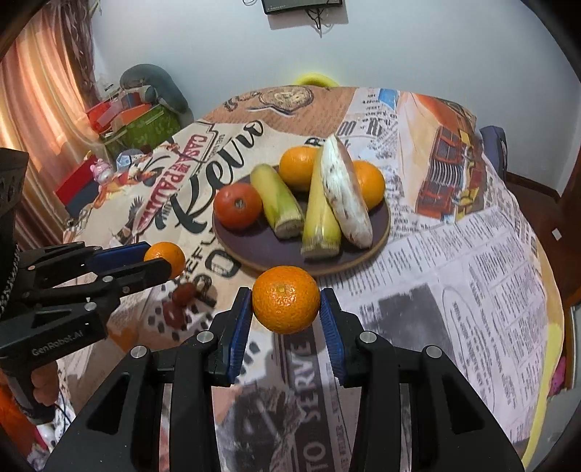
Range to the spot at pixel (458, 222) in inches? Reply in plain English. The estimated depth of the spot at pixel (458, 222) from the camera is 8.0 in.
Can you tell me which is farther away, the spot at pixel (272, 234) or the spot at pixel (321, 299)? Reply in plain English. Comparing the spot at pixel (321, 299) and the spot at pixel (272, 234), the more distant object is the spot at pixel (272, 234).
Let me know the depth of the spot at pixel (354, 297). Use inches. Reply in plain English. From the viewpoint of this photo, the spot at pixel (354, 297) is 7.1 in away.
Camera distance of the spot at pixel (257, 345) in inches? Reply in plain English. The estimated depth of the spot at pixel (257, 345) from the camera is 6.4 in.
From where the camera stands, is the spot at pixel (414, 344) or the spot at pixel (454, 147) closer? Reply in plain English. Comparing the spot at pixel (414, 344) with the spot at pixel (454, 147), the nearer to the camera is the spot at pixel (414, 344).
